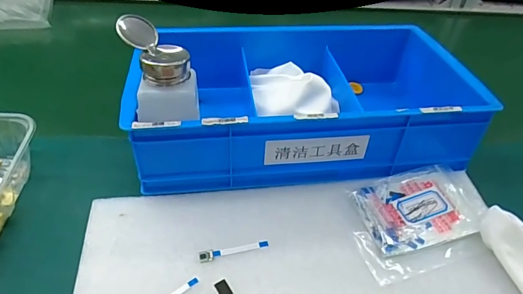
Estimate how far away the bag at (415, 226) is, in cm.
36.4
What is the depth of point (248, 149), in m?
0.396
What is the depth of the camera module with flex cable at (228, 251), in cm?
33.5
